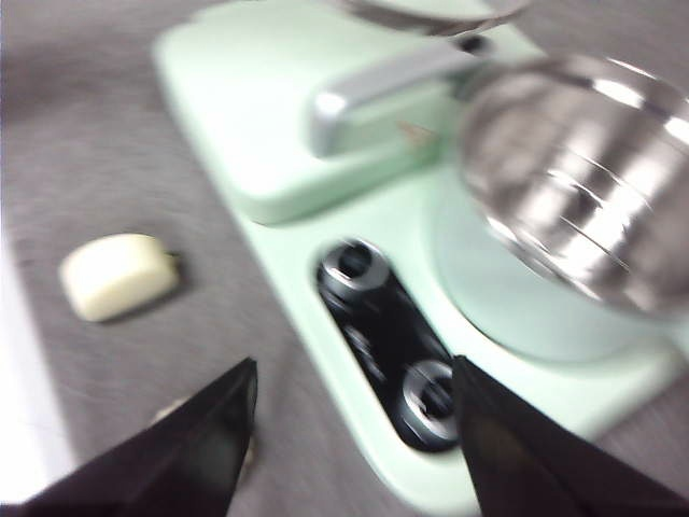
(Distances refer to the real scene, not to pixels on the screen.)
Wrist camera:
### distance from the spot at (666, 349) to the spot at (374, 308)?
approx. 17.7 cm

### For this image, is the camera closer to the spot at (13, 247) or not, when compared with the spot at (374, 308)? True or false?
false

### distance camera the spot at (120, 415)
approx. 29.9 cm

### how far past the spot at (399, 208) is the spot at (79, 82), depth-wise
approx. 10.1 cm

